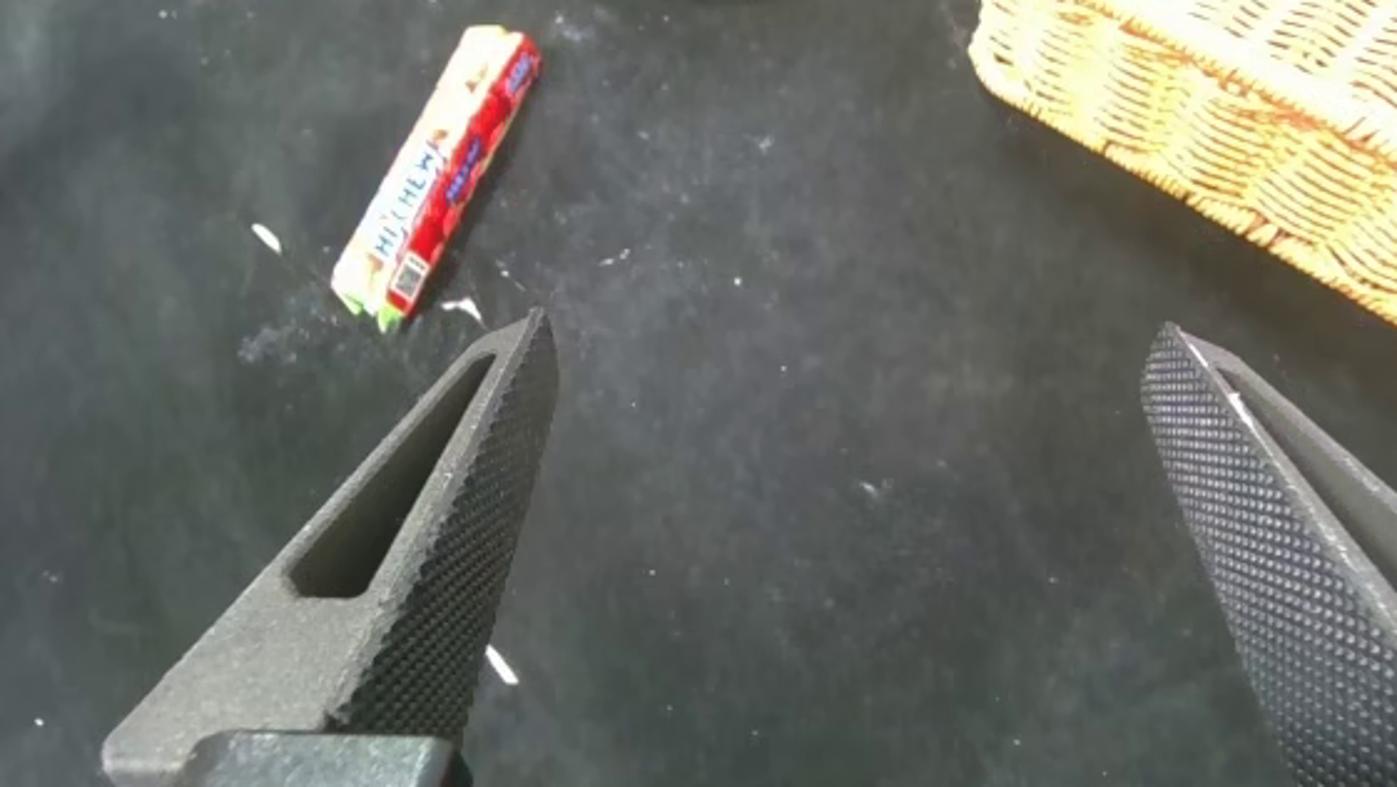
[INFO] width of the Hi-Chew candy stick seen at column 404, row 230: 1.2 in
[INFO] camera-to-Hi-Chew candy stick seen at column 404, row 230 distance: 12.2 in
[INFO] the Hi-Chew candy stick seen at column 404, row 230 maximum length: 5.1 in
